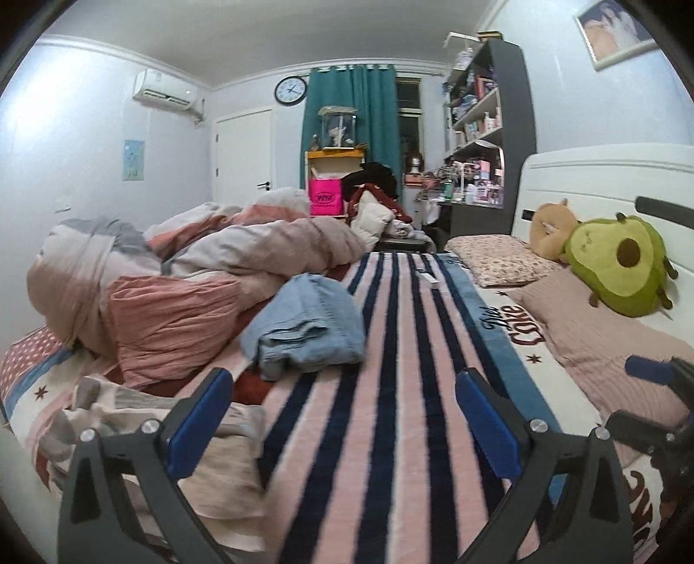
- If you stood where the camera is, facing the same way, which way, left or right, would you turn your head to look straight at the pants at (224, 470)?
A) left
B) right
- A
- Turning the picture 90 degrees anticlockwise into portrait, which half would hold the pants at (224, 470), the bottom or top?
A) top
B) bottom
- B
